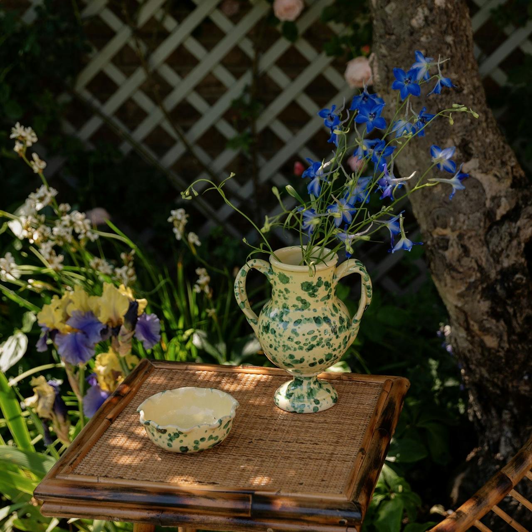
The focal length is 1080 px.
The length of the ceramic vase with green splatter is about 0.9 ft.
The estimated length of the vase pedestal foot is 0.3 ft.
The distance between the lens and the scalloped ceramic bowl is 5.6 ft.
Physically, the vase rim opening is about 0.4 ft in length.
